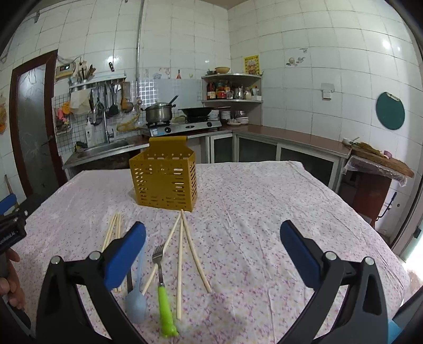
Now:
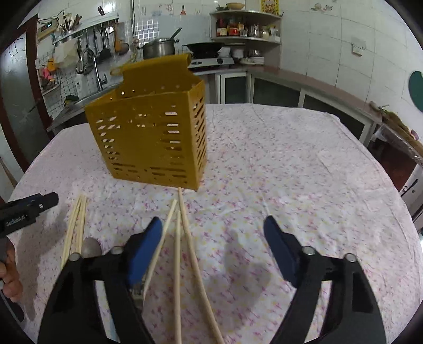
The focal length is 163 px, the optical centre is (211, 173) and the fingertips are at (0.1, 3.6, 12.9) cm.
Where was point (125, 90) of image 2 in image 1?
[150, 153]
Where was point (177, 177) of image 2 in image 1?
[181, 203]
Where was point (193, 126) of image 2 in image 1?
[190, 177]
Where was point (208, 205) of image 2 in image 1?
[197, 217]
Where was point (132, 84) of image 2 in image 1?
[154, 150]
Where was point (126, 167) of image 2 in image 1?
[150, 198]
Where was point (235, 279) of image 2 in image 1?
[211, 247]
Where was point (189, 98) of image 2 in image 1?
[188, 162]
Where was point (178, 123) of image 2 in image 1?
[182, 175]
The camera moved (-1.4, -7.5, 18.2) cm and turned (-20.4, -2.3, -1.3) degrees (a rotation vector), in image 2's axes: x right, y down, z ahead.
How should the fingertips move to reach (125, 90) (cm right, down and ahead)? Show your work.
Same point in image 1: (150, 153)
Lens distortion: too large to triangulate
Depth by eye ≈ 20.6 cm
Right of the camera ≈ -13.5 cm
Down from the camera ≈ -13.2 cm
Offset = (right, down, depth) - fingertips = (-13.5, -13.2, 20.6) - (0.1, 3.6, 12.9) = (-13.6, -16.8, 7.7) cm
Between the fingers? no
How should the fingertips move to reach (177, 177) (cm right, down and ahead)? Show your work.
Same point in image 1: (181, 203)
Lens distortion: small
Corrected for the turn = (181, 203) rotated by (20.4, 2.3, 1.3) degrees = (188, 144)
Parallax in y = 144 - 177 = -33 px
Pixels from centre = 144 - 173 = -29 px
Depth = (focal length · move down - pixels from centre · move ahead) / parallax = (163 · (-7.5) - (-29) · 18.2) / (-33) = (-1222.5 - (-527.8)) / (-33) = -694.7 / (-33) = 21.1 cm
Right of the camera = (x - centre x) · depth / focal length = (177 - 211) · 21.1 / 163 = -4.4 cm
Down from the camera = (y - centre y) · depth / focal length = (177 - 173) · 21.1 / 163 = 0.5 cm
Offset = (right, down, depth) - fingertips = (-4.4, 0.5, 21.1) - (0.1, 3.6, 12.9) = (-4.5, -3.1, 8.2) cm
Between the fingers? no
